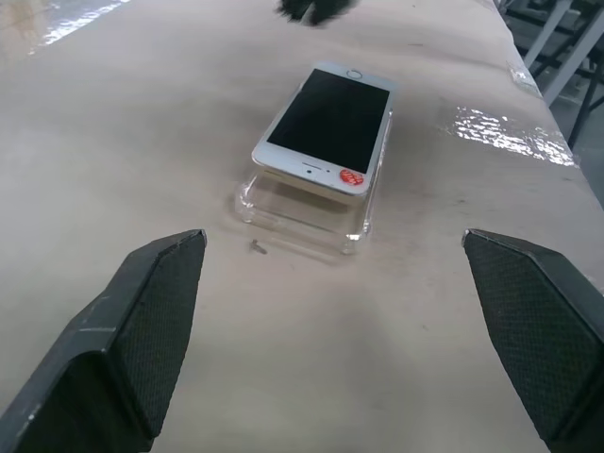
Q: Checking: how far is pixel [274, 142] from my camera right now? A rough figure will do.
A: 0.17 metres
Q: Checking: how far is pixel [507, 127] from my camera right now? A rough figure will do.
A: 0.26 metres
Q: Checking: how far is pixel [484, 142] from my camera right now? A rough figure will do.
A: 0.24 metres
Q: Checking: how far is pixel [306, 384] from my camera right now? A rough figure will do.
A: 0.11 metres
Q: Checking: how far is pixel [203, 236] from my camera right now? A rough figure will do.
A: 0.10 metres
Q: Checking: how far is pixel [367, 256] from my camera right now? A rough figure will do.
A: 0.16 metres
